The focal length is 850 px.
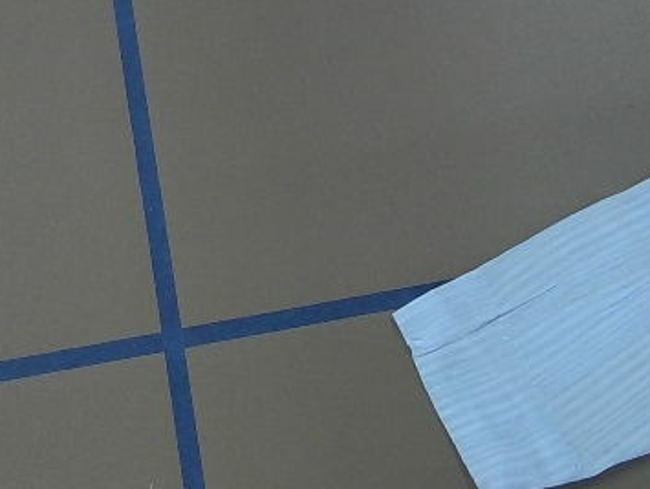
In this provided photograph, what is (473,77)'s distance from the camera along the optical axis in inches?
18.07

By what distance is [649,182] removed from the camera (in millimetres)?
444

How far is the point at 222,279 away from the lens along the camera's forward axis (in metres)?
0.428

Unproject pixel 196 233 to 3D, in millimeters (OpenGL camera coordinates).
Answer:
(-65, 6, -434)

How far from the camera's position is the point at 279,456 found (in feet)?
1.334

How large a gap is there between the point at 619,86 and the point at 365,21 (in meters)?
0.142

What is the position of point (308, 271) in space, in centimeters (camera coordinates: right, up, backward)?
(-0.8, -1.4, -43.0)

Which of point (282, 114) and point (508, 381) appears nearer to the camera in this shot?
point (508, 381)

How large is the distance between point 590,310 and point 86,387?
0.252 metres

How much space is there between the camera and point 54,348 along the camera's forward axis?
41.7 cm

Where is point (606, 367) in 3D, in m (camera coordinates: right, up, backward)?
(0.139, -0.061, -0.421)

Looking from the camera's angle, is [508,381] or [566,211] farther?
[566,211]

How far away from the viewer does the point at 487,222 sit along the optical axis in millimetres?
439

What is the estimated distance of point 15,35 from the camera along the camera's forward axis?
459mm

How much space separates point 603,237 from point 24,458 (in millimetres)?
306

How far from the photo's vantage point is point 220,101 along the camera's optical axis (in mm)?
452

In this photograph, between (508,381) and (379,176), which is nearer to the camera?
(508,381)

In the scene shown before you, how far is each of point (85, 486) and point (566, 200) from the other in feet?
0.914

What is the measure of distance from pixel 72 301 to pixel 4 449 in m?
0.077

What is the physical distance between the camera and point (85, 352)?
41.7cm

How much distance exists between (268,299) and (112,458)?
4.19 inches
